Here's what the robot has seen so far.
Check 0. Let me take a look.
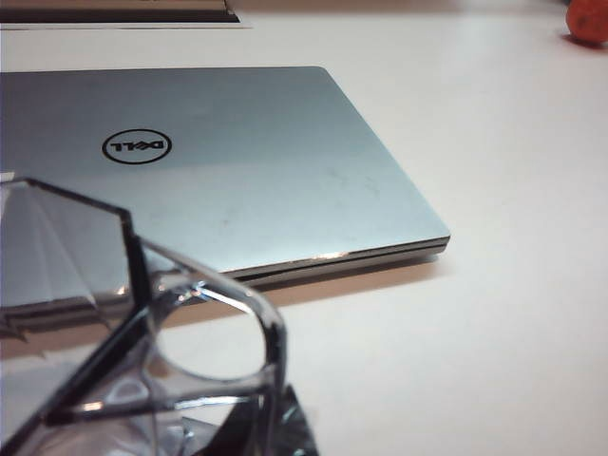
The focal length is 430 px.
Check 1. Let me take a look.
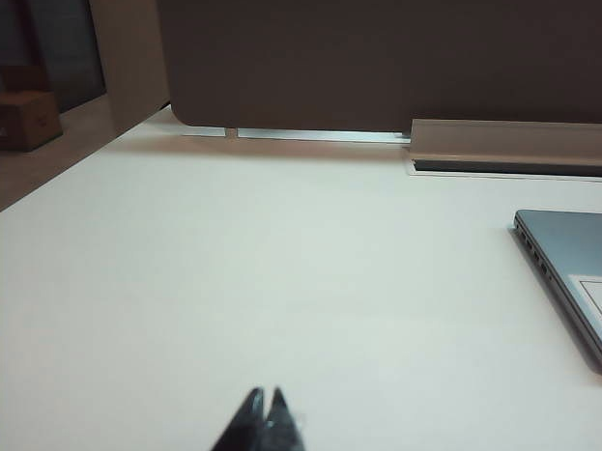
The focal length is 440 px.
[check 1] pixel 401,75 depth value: 27.9 inches.
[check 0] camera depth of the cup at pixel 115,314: 7.8 inches.
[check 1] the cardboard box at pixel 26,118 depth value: 116.1 inches.
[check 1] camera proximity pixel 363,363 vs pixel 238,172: Pixel 363,363.
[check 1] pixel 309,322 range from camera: 14.1 inches.
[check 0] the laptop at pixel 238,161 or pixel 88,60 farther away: Pixel 88,60.
